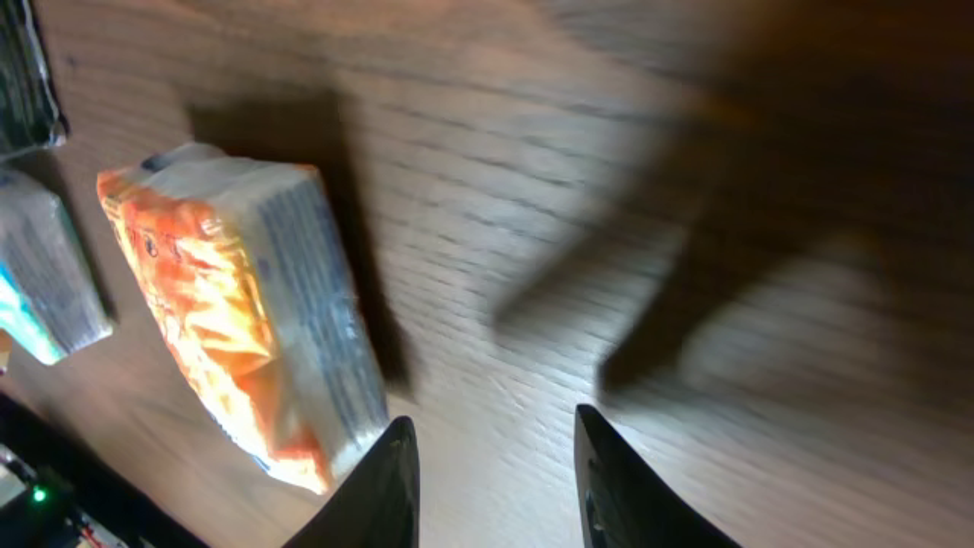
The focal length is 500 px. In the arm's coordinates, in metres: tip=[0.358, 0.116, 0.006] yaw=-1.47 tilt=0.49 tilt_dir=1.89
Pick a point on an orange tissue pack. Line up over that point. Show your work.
Orange tissue pack: at (221, 221)
Spot straight below the gripper: (521, 392)
Error right in the picture ~ -0.047 m
Error up in the picture ~ 0.042 m
Picture right, in the arm's axes = (cos(yaw), sin(yaw)) = (cos(-1.47), sin(-1.47)) = (0.101, -0.995)
Picture up, in the arm's axes = (-sin(yaw), cos(yaw)) = (0.995, 0.101)
Move = error right * picture right + error up * picture up = -0.047 * (0.101, -0.995) + 0.042 * (0.995, 0.101) = (0.037, 0.051) m
Target = tip + move = (0.358, 0.116) + (0.037, 0.051) = (0.395, 0.167) m
Distance to move = sqrt(0.037**2 + 0.051**2) = 0.063 m
Lined up before the move (within 0.02 m)? 0.063 >= 0.02, so no
